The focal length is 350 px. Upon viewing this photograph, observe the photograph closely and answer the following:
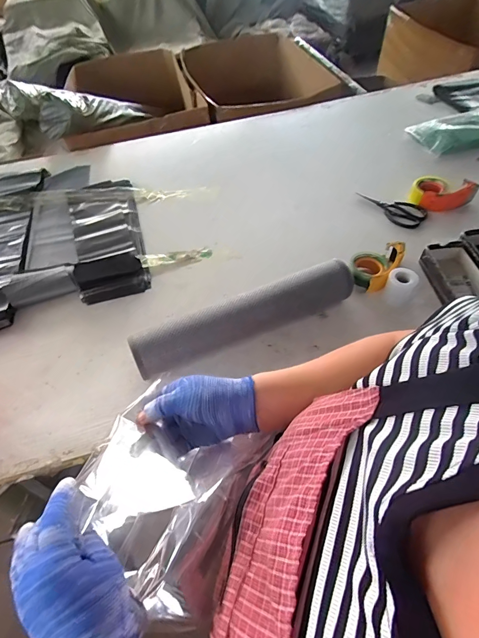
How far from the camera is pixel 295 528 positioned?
0.834 ft

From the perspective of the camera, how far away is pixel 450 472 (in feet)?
0.635

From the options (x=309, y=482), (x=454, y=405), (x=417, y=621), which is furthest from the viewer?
(x=309, y=482)

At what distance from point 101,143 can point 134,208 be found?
24.10 inches

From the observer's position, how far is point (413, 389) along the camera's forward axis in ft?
0.831

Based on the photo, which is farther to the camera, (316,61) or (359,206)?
(316,61)

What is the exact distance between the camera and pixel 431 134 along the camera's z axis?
1.214 meters

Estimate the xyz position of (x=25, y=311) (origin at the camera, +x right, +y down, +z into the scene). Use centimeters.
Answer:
(-53.6, -1.8, 88.7)

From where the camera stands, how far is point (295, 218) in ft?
4.113

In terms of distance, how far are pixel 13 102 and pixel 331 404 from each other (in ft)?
5.572

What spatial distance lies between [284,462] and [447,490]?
0.528 ft

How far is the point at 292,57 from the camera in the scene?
223.7 centimetres

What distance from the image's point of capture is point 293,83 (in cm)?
238.8

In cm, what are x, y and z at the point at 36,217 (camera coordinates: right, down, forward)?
(-65.2, -32.5, 114.0)

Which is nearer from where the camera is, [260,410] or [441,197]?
[260,410]

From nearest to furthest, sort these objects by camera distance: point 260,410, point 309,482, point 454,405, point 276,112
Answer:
point 454,405, point 309,482, point 260,410, point 276,112

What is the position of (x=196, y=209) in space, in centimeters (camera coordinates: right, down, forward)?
(-13.7, -34.8, 112.8)

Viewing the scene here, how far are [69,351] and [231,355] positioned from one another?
38.3cm

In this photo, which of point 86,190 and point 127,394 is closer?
point 127,394

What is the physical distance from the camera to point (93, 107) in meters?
1.536

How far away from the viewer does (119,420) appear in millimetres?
415

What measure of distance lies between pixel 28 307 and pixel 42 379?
22.1cm

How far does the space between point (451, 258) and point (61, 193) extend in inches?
46.97
